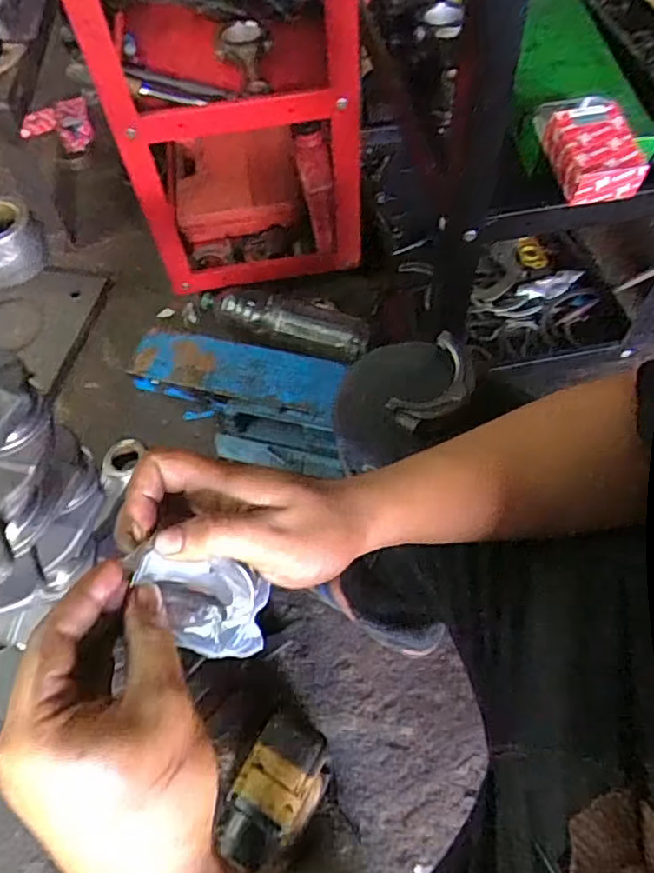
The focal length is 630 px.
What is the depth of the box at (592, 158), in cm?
73.1
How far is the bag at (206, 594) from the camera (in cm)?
31.3
